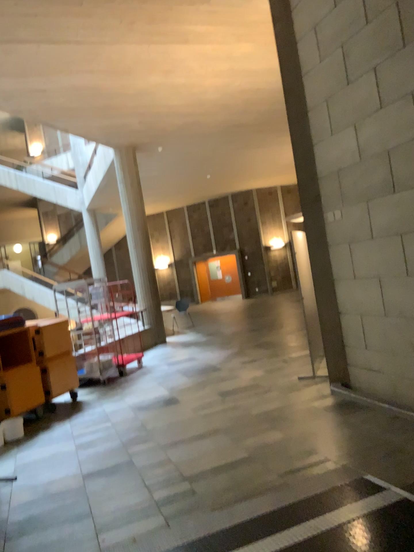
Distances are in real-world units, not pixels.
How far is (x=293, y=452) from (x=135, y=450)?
5.11ft

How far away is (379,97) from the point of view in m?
4.23

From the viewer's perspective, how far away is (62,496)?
375cm

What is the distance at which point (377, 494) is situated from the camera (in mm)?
2971

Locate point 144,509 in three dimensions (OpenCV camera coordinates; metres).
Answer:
(-0.46, 1.69, 3.33)

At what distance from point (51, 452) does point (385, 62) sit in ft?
16.2

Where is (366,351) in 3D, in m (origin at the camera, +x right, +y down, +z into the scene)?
(1.68, 0.81, 4.89)

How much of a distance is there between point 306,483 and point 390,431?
1.10 meters

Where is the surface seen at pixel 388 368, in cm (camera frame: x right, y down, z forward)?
(179, 94, 459)

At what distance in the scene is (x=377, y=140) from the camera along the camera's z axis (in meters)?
4.36

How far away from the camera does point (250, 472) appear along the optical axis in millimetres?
3625

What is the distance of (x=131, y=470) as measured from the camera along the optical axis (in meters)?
4.04

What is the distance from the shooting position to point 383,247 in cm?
449

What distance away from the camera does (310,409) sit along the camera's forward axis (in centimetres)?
480

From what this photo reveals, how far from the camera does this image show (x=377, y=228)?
4.53 m
